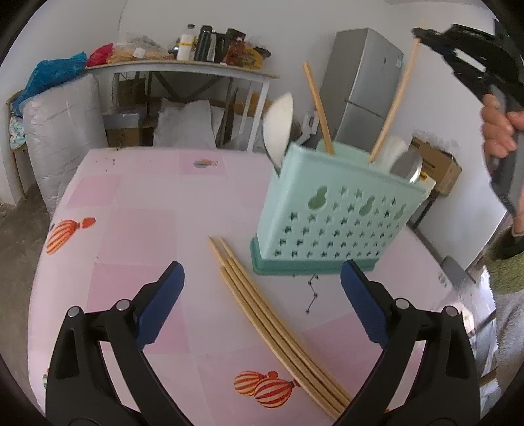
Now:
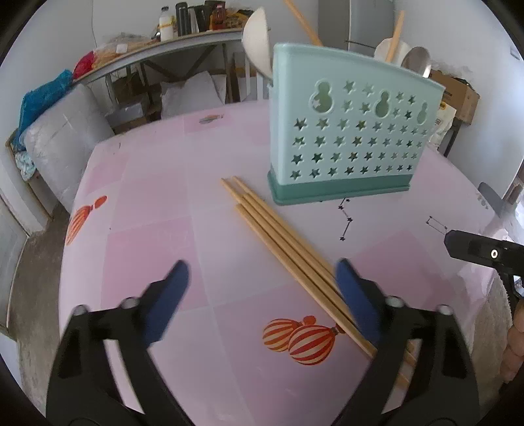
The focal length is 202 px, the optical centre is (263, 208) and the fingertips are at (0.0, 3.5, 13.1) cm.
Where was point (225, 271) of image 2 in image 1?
[206, 326]
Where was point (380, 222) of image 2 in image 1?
[341, 299]
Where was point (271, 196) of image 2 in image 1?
[251, 265]
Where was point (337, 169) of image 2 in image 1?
[314, 253]
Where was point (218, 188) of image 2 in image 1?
[204, 245]
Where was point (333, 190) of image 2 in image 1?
[306, 268]
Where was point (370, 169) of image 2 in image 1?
[342, 254]
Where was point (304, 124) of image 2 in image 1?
[296, 216]
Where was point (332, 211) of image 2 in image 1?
[302, 286]
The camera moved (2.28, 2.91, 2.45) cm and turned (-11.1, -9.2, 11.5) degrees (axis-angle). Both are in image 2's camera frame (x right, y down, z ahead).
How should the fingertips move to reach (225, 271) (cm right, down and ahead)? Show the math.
Match in image 1: (206, 326)
Lens distortion: too large to triangulate
Estimated depth ≈ 14.6 cm
Right of the camera ≈ -2.9 cm
Down from the camera ≈ 4.7 cm
Offset = (right, down, depth) - fingertips = (-2.9, 4.7, 14.6) - (0.0, 3.5, 13.1) = (-2.9, 1.2, 1.5) cm
Would the fingertips close on that exact spot? maybe
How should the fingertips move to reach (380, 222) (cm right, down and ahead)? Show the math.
Match in image 1: (341, 299)
Lens distortion: too large to triangulate
Estimated depth ≈ 17.6 cm
Right of the camera ≈ 11.6 cm
Down from the camera ≈ 1.4 cm
Offset = (right, down, depth) - fingertips = (11.6, 1.4, 17.6) - (0.0, 3.5, 13.1) = (11.6, -2.1, 4.5) cm
Would the fingertips close on that exact spot? no
